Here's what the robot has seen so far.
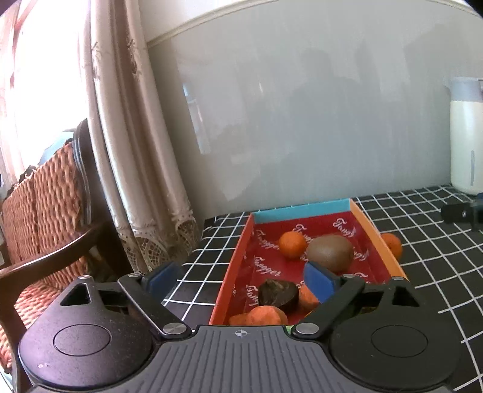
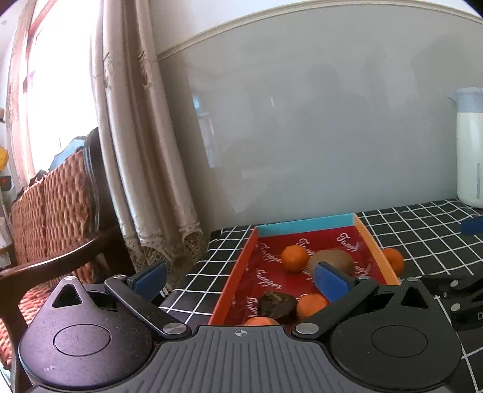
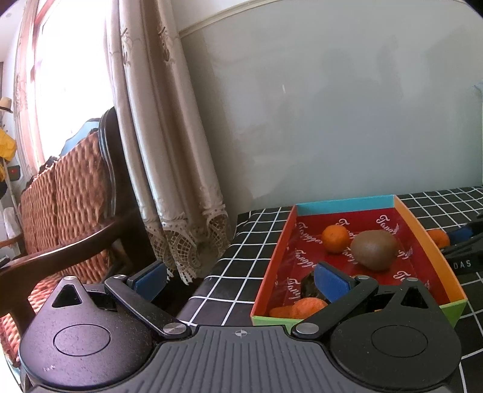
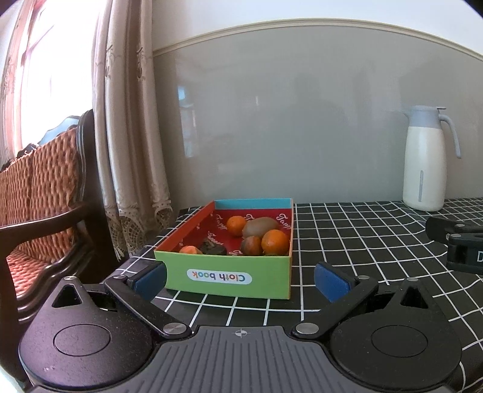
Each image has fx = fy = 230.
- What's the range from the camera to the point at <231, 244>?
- About 0.398 m from the camera.
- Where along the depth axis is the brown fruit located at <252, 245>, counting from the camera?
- That's 0.333 m.
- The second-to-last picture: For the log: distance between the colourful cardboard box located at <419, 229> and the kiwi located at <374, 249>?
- Around 0.064 m.
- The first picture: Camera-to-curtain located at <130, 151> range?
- Roughly 0.490 m from the viewpoint.
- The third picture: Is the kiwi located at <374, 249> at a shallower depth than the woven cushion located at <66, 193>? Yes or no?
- Yes.
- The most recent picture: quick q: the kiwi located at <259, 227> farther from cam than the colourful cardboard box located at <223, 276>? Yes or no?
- Yes.
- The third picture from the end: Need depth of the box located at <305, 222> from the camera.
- I'd say 0.358 m.
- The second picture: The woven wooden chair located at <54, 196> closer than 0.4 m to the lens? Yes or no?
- No.
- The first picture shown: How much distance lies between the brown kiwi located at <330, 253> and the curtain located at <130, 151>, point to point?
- roughly 0.487 m
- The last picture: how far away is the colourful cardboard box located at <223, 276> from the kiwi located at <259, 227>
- It's about 0.134 m.
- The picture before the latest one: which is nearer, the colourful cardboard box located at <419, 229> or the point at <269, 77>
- I'd say the colourful cardboard box located at <419, 229>.
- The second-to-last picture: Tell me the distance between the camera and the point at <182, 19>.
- Close to 0.486 m.
